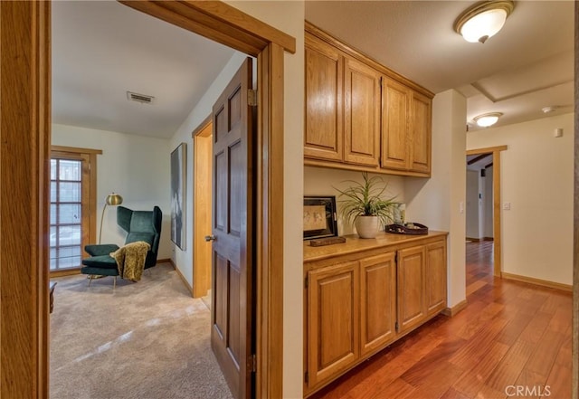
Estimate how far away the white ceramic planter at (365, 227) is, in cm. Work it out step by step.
Edges: (355, 227), (380, 227)
Physical size ≈ 21.4 cm
Apparent size = 380 - 355 = 25 px
Focal length ≈ 240 px
Distance from the camera = focal length × physical size / apparent size = 240 × 21.4 / 25 = 205.4 cm
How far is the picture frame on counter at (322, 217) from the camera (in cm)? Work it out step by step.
Edges: (320, 195), (320, 238)
Physical size ≈ 35.6 cm
Apparent size = 238 - 195 = 43 px
Distance from the camera = focal length × physical size / apparent size = 240 × 35.6 / 43 = 198.7 cm
